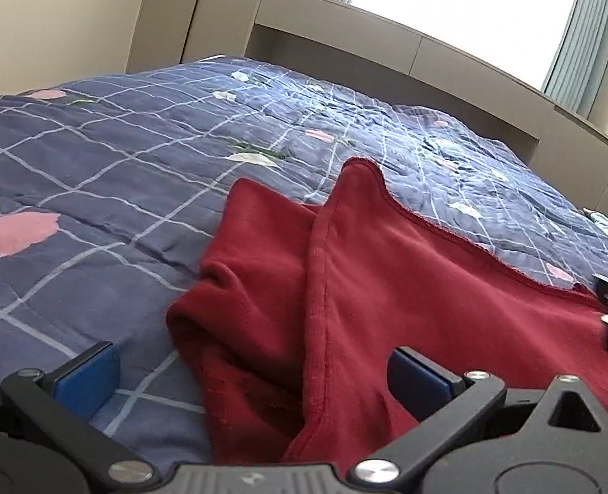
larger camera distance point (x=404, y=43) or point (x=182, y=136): Point (x=404, y=43).
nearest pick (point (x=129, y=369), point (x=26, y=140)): Point (x=129, y=369).
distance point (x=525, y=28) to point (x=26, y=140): 239cm.
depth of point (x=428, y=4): 186cm.
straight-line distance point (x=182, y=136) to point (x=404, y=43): 151cm.
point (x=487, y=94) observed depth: 161cm.
